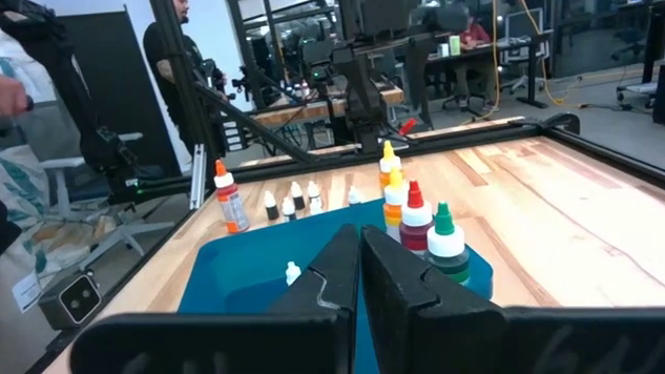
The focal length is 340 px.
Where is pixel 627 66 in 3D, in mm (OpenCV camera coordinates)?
(3612, -1471, 4140)

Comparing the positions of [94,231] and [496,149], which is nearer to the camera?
[496,149]

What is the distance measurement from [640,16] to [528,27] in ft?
4.83

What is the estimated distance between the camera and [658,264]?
0.32 meters

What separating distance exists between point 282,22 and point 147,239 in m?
1.95

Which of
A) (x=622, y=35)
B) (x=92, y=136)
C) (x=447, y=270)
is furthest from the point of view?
(x=622, y=35)

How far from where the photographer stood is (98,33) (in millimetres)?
2533

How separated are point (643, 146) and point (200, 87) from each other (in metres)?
3.10

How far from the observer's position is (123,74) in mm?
2651

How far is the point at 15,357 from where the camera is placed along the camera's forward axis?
391mm

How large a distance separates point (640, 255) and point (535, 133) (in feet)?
1.48

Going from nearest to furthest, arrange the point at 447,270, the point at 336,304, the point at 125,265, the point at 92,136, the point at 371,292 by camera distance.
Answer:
the point at 336,304, the point at 371,292, the point at 447,270, the point at 92,136, the point at 125,265

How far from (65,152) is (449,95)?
12.776 feet

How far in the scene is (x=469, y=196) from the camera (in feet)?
1.72

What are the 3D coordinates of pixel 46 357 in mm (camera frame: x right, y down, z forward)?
(-297, 178, 352)

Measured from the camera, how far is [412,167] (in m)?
0.69

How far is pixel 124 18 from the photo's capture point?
256.3 centimetres

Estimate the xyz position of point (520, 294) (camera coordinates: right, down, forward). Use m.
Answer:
(0.177, 0.101, 0.320)

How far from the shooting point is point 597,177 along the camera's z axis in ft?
1.66

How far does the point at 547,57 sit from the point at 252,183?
15.643ft

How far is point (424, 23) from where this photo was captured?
1.261 feet

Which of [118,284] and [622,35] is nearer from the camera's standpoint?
[118,284]

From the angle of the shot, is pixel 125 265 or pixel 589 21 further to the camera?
pixel 589 21
